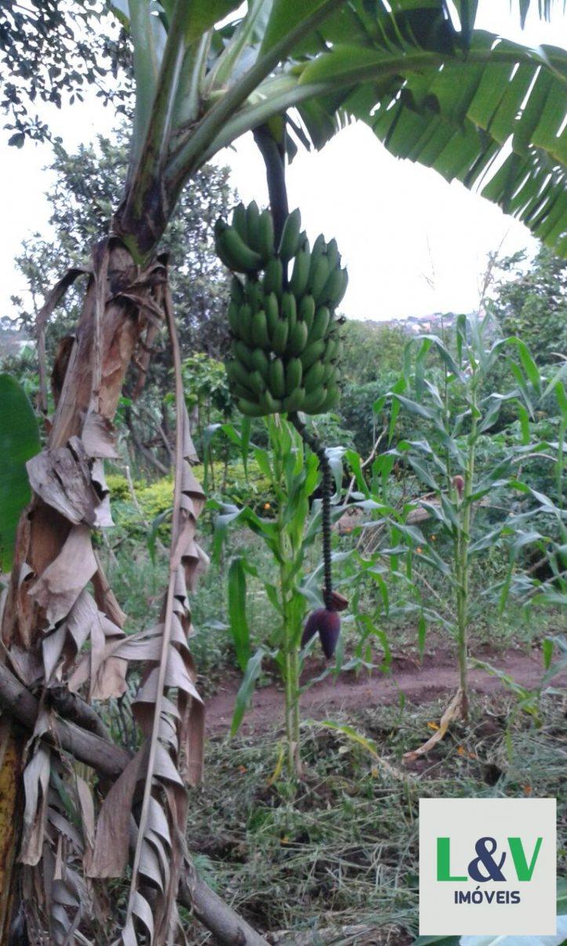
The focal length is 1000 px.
estimated depth of the banana bunch: 2.79 m
spatial distance point (109, 362) to the banana bunch at (281, 315): 0.54 m
point (89, 475) camera range: 2.41 m
depth reading for point (109, 362): 2.50 m
